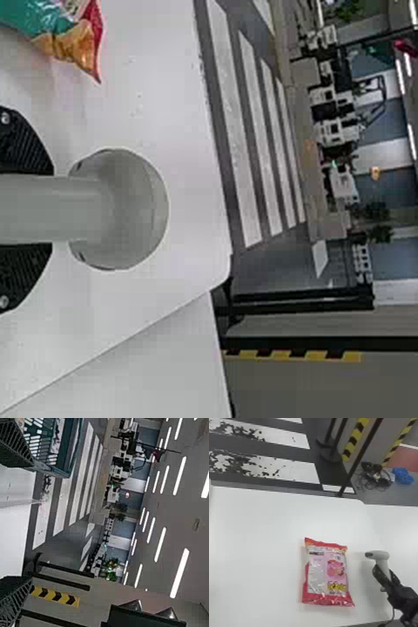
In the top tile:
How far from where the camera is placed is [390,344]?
1278 millimetres

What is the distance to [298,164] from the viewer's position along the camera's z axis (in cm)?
658.4

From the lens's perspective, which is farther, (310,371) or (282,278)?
(282,278)

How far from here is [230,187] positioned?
306.8 cm

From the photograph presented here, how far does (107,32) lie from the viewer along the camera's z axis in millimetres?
368

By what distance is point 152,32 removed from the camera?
46.4 cm

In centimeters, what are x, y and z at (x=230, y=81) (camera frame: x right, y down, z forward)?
(19.2, -118.6, 353.1)

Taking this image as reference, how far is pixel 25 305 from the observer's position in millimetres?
236

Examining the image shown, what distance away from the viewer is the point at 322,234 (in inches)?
254.73

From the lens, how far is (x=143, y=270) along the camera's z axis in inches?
14.49

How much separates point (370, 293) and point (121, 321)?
241.2 centimetres

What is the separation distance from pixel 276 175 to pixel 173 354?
4.42 m

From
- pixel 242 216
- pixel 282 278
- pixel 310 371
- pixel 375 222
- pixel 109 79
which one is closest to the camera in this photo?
pixel 109 79

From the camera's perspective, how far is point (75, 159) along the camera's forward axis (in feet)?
0.99

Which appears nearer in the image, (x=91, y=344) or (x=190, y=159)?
(x=91, y=344)

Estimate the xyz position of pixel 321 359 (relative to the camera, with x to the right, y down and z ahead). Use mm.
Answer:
(595, 809, 2096)

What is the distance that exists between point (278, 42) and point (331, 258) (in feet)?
16.95

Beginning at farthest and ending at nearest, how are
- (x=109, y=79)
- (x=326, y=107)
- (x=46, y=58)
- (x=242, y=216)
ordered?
(x=326, y=107), (x=242, y=216), (x=109, y=79), (x=46, y=58)

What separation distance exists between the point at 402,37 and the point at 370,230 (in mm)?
9796

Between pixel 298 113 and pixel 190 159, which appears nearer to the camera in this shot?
pixel 190 159

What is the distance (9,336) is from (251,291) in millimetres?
3031

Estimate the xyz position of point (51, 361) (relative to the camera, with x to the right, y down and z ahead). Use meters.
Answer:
(-0.108, 0.104, 0.248)

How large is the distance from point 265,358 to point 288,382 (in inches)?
6.69
